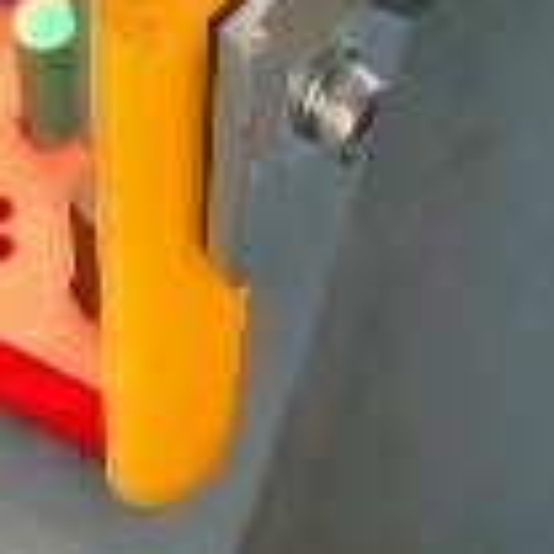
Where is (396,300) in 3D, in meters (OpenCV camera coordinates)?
(0.058, 0.009, 0.424)

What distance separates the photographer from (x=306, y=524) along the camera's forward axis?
36.9 cm

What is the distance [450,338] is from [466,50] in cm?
19.9

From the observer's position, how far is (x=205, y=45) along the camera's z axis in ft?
0.416

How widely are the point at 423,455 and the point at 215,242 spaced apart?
22.5 cm

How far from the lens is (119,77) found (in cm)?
12.8

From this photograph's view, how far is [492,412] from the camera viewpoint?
1.098 ft

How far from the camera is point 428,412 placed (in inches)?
14.16

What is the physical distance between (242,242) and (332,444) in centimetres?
26.1

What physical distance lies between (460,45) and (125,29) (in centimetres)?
43.9

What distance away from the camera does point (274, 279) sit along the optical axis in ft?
1.583

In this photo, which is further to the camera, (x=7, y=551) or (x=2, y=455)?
(x=2, y=455)

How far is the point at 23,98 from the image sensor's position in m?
0.432

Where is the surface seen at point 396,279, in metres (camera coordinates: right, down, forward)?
(0.059, 0.001, 0.437)

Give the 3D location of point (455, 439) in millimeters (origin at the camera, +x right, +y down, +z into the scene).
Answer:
(69, 48, 339)

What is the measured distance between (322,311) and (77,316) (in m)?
0.145

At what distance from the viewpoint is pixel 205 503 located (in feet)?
1.339

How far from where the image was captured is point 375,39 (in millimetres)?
602
